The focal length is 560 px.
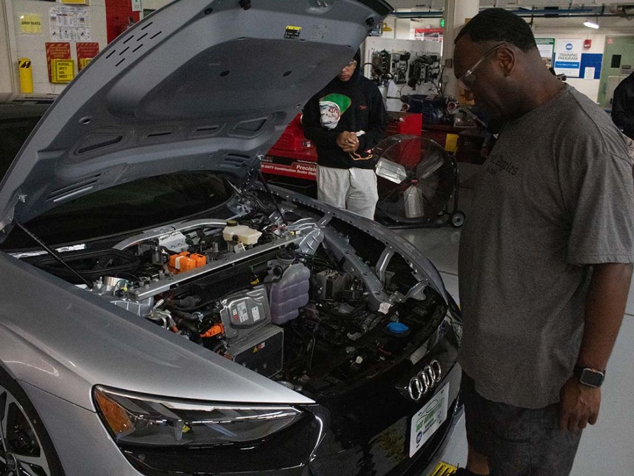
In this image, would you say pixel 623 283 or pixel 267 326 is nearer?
pixel 623 283

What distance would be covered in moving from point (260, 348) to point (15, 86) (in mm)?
5324

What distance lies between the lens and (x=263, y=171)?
5.54 metres

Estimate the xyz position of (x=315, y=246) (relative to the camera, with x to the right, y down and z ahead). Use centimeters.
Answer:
(-1, 3, 239)

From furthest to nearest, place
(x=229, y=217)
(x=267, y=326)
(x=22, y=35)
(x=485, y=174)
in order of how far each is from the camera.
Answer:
(x=22, y=35)
(x=229, y=217)
(x=267, y=326)
(x=485, y=174)

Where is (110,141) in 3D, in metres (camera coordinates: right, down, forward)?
(-0.64, -0.30, 1.74)

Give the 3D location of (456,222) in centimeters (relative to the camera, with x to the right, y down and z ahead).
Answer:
(126, -14, 512)

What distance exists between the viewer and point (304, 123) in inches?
142

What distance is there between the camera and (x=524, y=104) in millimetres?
1221

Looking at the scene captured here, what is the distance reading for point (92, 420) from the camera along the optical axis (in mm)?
1195

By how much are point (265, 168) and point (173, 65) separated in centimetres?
405

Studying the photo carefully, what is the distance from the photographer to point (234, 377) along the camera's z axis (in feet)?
4.08

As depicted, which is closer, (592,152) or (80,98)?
(592,152)

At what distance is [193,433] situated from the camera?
1.21 metres

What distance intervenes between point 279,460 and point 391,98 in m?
6.51

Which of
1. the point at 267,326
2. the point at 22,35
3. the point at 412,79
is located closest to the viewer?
the point at 267,326

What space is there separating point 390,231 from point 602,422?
1161 millimetres

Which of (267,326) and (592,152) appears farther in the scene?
(267,326)

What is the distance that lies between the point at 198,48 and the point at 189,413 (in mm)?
876

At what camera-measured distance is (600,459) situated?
6.86 feet

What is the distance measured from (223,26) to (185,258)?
0.79 meters

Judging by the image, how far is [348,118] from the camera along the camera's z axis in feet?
11.4

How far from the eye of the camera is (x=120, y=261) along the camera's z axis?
1.81 meters
